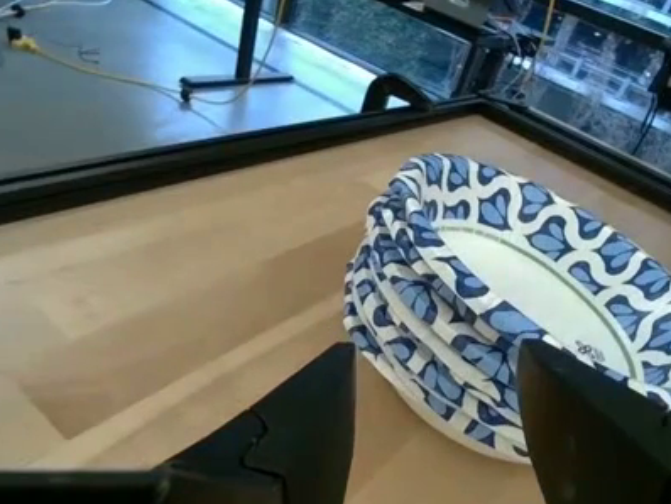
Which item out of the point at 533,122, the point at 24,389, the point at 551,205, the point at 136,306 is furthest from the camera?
the point at 533,122

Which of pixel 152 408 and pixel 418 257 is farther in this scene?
pixel 152 408

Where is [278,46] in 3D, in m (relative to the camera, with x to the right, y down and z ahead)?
(-0.384, -1.394, 3.824)

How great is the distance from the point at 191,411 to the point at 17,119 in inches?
102.18

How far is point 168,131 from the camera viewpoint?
8.726 feet

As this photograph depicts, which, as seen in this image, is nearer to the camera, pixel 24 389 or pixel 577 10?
pixel 24 389

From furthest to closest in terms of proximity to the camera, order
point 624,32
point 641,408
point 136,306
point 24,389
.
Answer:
point 624,32
point 136,306
point 24,389
point 641,408

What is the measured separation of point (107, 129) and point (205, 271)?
2.46 meters

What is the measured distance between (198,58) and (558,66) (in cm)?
219.8

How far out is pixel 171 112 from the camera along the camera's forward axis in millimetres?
2840

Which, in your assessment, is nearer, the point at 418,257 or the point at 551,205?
the point at 418,257

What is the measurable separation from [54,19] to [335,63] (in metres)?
1.71

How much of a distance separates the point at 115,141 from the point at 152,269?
2360 millimetres

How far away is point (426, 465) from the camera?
245mm

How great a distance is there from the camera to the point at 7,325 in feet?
0.84

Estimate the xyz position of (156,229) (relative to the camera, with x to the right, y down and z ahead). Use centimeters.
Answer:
(-10.9, -1.4, 34.5)

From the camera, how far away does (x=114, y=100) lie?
2788mm

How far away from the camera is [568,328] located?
0.900ft

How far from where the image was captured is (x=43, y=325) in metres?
0.26

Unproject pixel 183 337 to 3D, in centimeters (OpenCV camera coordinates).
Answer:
(-7.5, 4.3, 27.6)

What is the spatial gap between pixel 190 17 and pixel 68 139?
6.927ft

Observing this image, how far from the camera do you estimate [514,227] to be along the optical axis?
321 mm

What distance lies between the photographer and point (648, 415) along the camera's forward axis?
0.229ft
